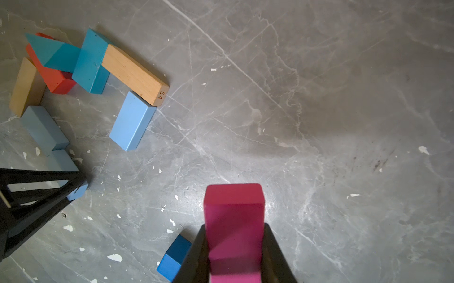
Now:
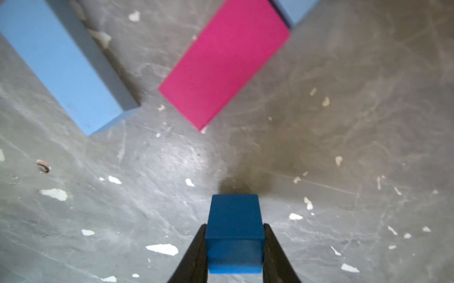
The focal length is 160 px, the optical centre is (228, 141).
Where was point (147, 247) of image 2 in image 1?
[107, 256]
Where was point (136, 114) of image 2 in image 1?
[93, 186]
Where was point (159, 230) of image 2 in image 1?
[111, 245]
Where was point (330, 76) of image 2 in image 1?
[157, 160]
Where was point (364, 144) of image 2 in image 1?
[184, 188]
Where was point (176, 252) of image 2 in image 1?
[121, 259]
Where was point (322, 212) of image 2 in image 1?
[181, 227]
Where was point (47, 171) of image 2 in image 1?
[65, 216]
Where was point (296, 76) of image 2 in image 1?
[145, 163]
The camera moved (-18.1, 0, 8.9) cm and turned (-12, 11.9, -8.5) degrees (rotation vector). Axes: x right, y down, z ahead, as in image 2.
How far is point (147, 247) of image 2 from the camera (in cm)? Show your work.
In image 1: (107, 256)
Lens distortion: small, but non-square pixels can throw off triangulation
Depth ≈ 13.4 cm
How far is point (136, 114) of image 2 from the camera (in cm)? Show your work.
In image 1: (93, 186)
Lens distortion: small
Without the rotation = (93, 186) rotated by (12, -11.9, 8.5) degrees = (24, 131)
Shift in x = 24 − 136 = -112 px
Pixels from centre = 24 − 228 = -204 px
Depth = (focal length × move right − pixels from centre × move ahead) / shift = (160 × (-18.1) − (-204) × 8.9) / (-112) = (-2896 − (-1815.6)) / (-112) = -1080.4 / (-112) = 9.6 cm
